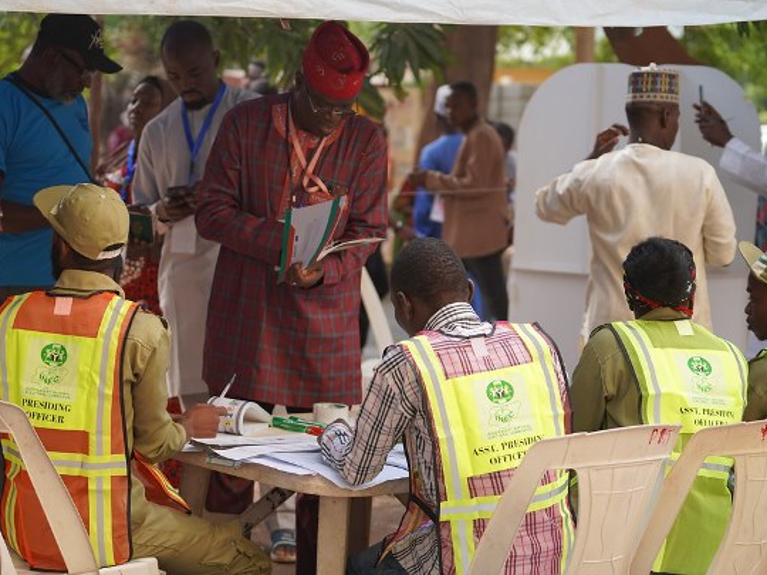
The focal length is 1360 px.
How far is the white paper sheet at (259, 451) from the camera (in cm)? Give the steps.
Endpoints: (216, 455), (318, 444)
Real span ≈ 29.6 cm
Span in the image = √((318 - 216)² + (455 - 444)²) = 103 px
Distance = focal length × real span / span in the image = 1360 × 29.6 / 103 = 390.8 cm
